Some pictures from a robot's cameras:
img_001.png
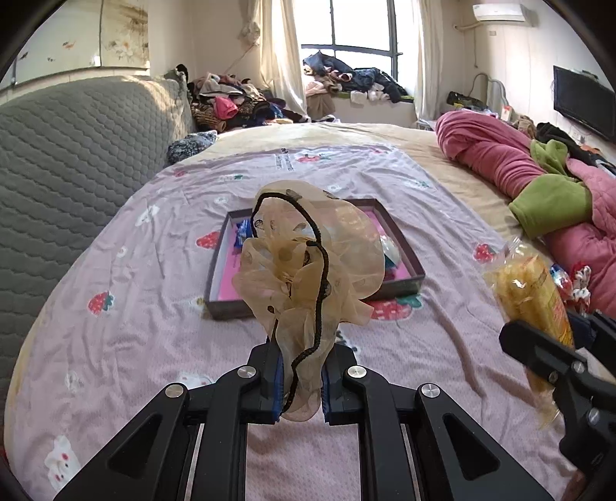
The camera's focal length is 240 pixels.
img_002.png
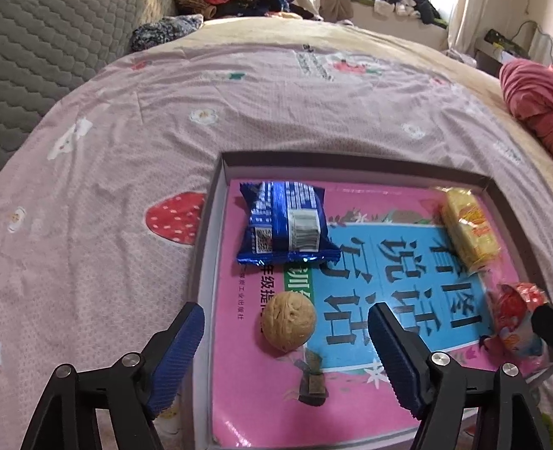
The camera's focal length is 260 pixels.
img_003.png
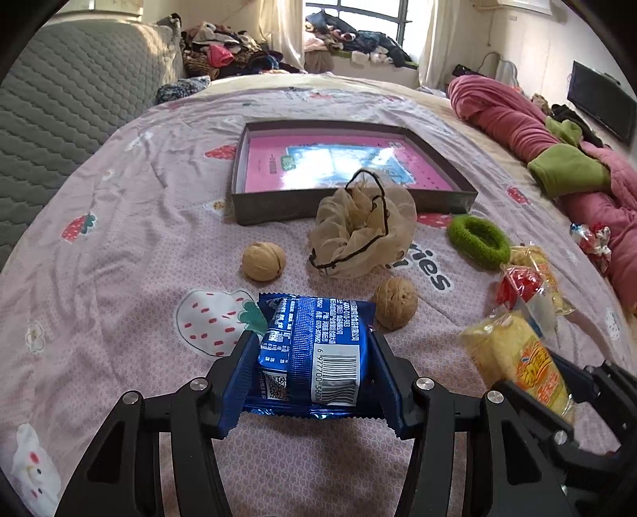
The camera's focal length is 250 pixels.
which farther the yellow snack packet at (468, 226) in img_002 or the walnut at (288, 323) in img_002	yellow snack packet
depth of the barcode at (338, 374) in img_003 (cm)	10.2
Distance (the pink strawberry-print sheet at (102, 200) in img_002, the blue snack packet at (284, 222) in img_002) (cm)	18.3
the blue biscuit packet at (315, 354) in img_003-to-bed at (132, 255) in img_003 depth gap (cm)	7.8
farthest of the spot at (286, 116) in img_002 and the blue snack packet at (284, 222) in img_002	spot at (286, 116) in img_002
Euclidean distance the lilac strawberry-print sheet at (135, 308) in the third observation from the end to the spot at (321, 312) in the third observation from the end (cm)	35.1
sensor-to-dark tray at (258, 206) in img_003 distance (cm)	23.0
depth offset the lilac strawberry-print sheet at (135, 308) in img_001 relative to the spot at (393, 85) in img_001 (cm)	-182.3
